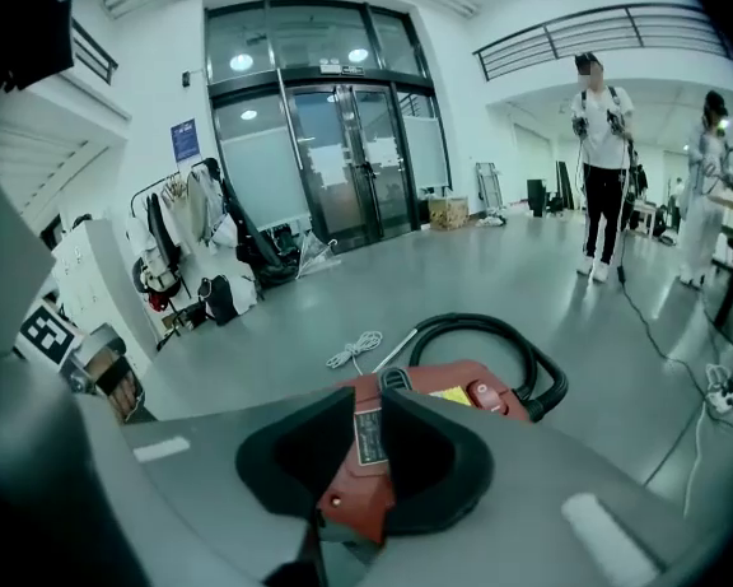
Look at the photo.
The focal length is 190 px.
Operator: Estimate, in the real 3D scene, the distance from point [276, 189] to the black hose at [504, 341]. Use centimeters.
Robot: around 288 centimeters
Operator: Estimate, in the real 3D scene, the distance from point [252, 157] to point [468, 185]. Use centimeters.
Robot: around 353 centimeters
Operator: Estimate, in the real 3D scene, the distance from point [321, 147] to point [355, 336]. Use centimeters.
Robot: around 260 centimeters
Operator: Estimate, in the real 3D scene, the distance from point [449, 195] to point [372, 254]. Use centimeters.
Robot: around 182 centimeters
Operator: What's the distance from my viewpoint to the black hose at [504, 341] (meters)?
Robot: around 0.74 meters
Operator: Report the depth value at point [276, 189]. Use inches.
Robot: around 89 inches
